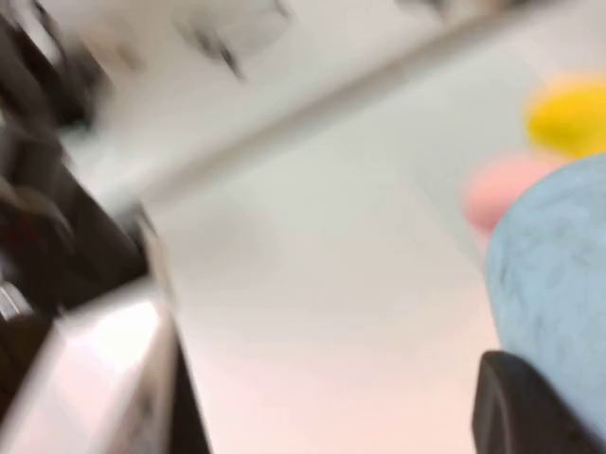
Guess how far point (420,425) is from the lens. 15.2 inches
how far point (597,381) from point (444,191) 16.8 inches
which is nearer, point (542,30) or point (597,381) point (597,381)
What's the range from the camera to point (444,191)? 20.0 inches
From the camera, how far is point (328,149)? 23.3 inches
I need to know which is nearer the camera, point (26,79) or point (516,166). point (516,166)
